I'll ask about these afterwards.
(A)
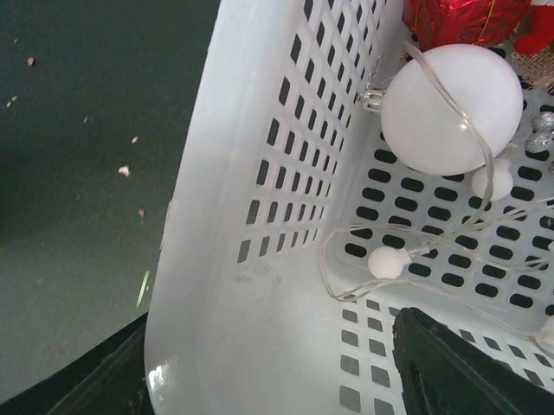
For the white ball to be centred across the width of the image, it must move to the left.
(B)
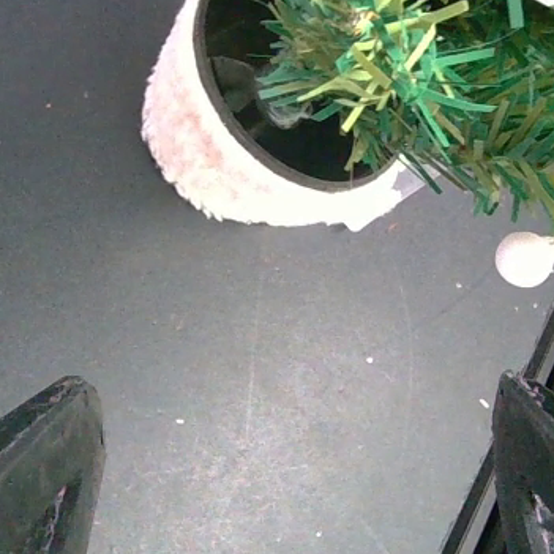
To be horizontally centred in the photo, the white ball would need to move left.
